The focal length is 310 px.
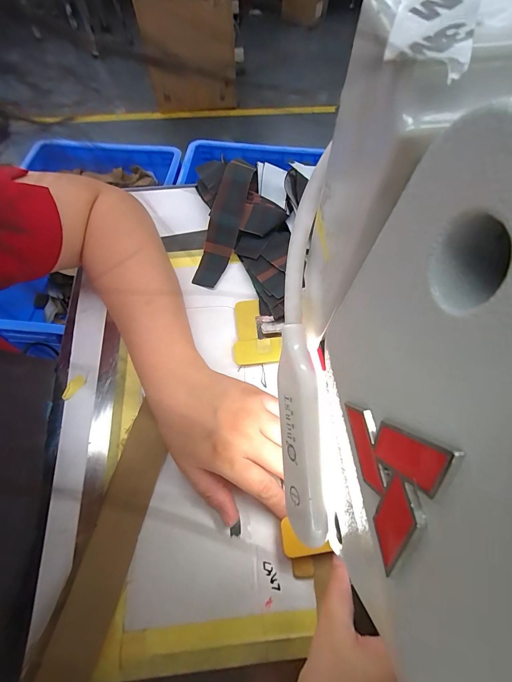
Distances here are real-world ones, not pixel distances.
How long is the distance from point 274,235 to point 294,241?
8.78 inches

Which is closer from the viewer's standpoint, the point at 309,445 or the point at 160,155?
the point at 309,445

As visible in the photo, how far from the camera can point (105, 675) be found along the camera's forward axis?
0.199 metres

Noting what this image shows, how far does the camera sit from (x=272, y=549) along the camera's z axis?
0.759 feet

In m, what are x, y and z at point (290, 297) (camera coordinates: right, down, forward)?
(0.017, -0.022, 0.150)

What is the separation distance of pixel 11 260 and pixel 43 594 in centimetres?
25.8

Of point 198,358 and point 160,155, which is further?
point 160,155

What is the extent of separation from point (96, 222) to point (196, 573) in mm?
312

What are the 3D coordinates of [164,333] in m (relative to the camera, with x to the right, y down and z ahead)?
(-0.078, -0.006, 0.259)

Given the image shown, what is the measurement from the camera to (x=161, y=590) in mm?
221

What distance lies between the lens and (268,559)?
229mm

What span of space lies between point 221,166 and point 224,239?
10.8cm

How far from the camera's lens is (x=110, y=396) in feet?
0.943

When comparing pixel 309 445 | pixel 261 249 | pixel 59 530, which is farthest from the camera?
pixel 261 249

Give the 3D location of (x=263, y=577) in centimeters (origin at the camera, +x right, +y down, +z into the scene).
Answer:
(0.5, 17.4, 22.4)

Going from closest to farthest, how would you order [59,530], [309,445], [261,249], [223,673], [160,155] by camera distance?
[309,445] → [223,673] → [59,530] → [261,249] → [160,155]

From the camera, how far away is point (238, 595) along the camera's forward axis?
0.722ft

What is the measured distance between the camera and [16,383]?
0.782 ft

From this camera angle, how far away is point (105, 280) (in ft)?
0.939

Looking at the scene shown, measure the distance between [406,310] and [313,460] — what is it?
8.6 centimetres

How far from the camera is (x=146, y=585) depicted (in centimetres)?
22.3

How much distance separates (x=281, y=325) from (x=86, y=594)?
0.262 metres

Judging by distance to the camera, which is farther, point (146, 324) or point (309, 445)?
point (146, 324)
